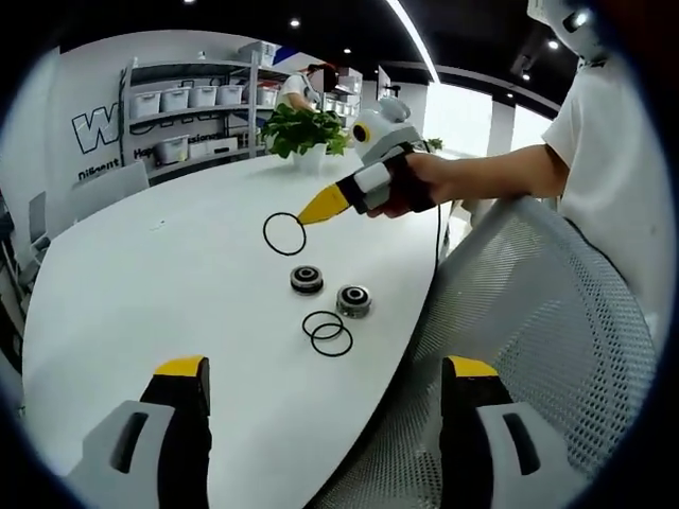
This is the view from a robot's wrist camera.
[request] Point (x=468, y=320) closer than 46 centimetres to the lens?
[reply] Yes.
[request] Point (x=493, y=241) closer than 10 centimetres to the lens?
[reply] No.
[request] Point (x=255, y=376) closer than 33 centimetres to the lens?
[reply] Yes.
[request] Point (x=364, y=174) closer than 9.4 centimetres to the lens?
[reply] No.
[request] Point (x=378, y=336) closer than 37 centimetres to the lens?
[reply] Yes.
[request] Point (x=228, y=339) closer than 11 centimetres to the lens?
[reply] No.
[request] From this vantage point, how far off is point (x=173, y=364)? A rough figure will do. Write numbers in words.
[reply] Eight centimetres.
